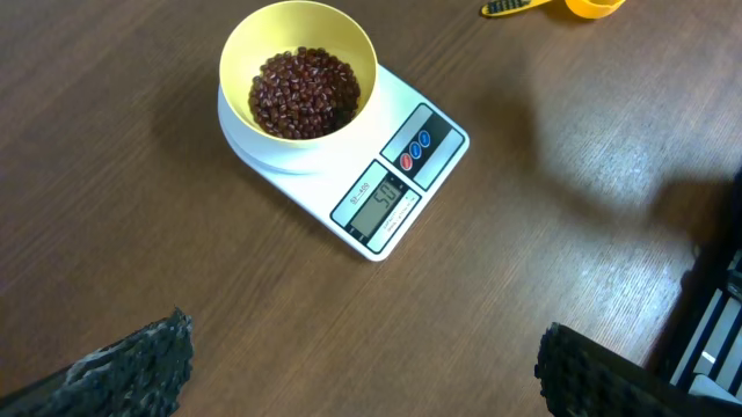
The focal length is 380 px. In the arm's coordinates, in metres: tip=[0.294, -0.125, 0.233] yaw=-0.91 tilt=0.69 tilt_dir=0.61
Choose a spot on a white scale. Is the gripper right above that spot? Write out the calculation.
White scale: pixel (364, 187)
Where the gripper would land: (357, 311)
Gap right in the picture ≈ 0.004 m
Gap up in the picture ≈ 0.108 m
Picture right, in the arm's axes = (cos(yaw), sin(yaw)) = (cos(-0.91), sin(-0.91)) = (0.614, -0.790)
Picture up, in the arm's axes = (-sin(yaw), cos(yaw)) = (0.790, 0.614)
Move = gap right × picture right + gap up × picture up = 0.004 × (0.614, -0.790) + 0.108 × (0.790, 0.614) = (0.088, 0.063) m
Goal = tip + move = (0.294, -0.125) + (0.088, 0.063) = (0.382, -0.062) m
Distance to move = √(0.088² + 0.063²) = 0.108 m
Lined up (within 0.02 m)? 0.108 ≥ 0.02, so no
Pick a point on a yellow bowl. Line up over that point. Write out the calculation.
Yellow bowl: pixel (290, 24)
Where the gripper would land: (357, 311)
Gap right in the picture ≈ -0.061 m
Gap up in the picture ≈ 0.233 m
Picture right, in the arm's axes = (cos(yaw), sin(yaw)) = (cos(-0.91), sin(-0.91)) = (0.614, -0.790)
Picture up, in the arm's axes = (-sin(yaw), cos(yaw)) = (0.790, 0.614)
Move = gap right × picture right + gap up × picture up = -0.061 × (0.614, -0.790) + 0.233 × (0.790, 0.614) = (0.147, 0.191) m
Goal = tip + move = (0.294, -0.125) + (0.147, 0.191) = (0.441, 0.066) m
Distance to move = √(0.147² + 0.191²) = 0.241 m
Lined up before the move (within 0.02 m)? 0.241 ≥ 0.02, so no
